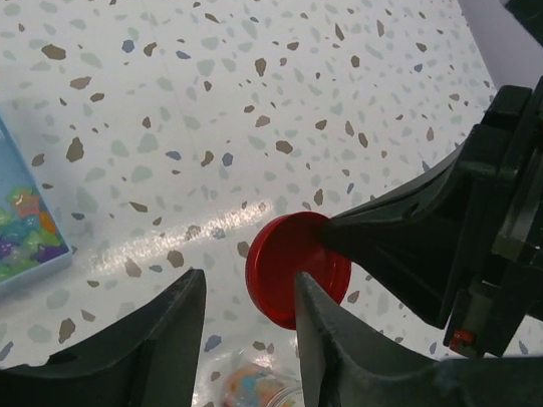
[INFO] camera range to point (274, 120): 457 millimetres
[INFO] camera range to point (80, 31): 396 millimetres
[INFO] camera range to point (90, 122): 379 millimetres
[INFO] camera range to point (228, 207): 411 millimetres
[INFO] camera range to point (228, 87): 445 millimetres
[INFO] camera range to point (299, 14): 509 millimetres
